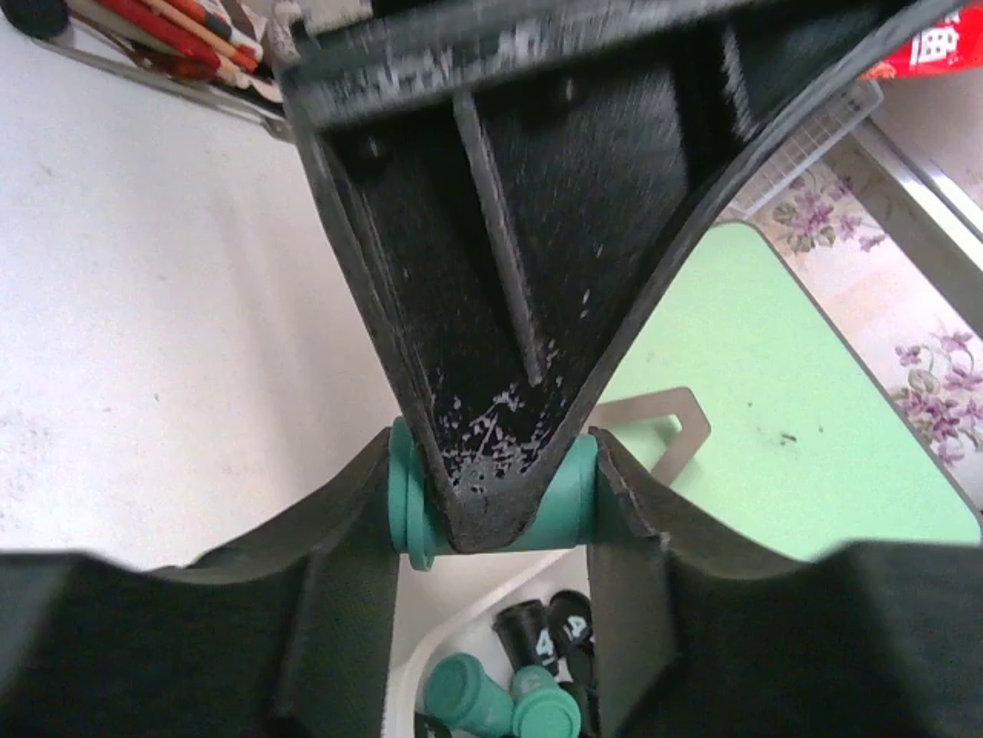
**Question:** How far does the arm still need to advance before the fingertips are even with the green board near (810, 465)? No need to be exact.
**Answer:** 6 in

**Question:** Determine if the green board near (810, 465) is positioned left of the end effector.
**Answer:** no

